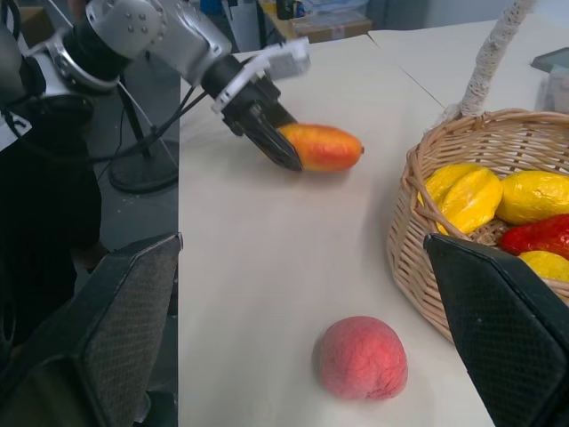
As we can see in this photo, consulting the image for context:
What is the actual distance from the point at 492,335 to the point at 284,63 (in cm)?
33.2

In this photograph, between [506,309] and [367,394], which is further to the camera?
[367,394]

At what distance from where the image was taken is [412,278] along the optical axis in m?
0.27

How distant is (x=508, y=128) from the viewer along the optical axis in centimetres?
32.5

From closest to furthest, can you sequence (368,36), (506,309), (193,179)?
1. (506,309)
2. (193,179)
3. (368,36)

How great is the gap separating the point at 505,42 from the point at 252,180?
266 mm

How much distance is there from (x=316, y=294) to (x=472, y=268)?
22.7cm

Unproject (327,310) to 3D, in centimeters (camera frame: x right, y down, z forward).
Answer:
(3.9, 7.9, 28.6)

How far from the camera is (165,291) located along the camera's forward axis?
0.09 m

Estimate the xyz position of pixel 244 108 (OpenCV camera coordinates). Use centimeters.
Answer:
(-3.3, -10.0, 33.2)

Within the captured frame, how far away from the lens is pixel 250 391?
24.8 cm

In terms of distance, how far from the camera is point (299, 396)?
0.24m

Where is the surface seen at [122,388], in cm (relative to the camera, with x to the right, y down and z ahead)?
(-2.9, 3.2, 6.3)

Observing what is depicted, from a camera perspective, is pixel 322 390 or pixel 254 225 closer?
pixel 322 390

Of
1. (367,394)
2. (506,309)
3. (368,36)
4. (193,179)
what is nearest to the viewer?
(506,309)

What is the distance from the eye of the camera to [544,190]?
31.3 centimetres

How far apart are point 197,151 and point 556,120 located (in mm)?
388

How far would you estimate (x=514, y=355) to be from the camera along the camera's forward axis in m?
0.06

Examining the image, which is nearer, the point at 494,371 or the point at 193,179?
the point at 494,371

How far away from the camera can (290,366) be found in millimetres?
258

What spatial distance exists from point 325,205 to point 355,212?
3.1 centimetres

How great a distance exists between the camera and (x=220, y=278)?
31.9 cm

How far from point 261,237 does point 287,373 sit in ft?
0.44
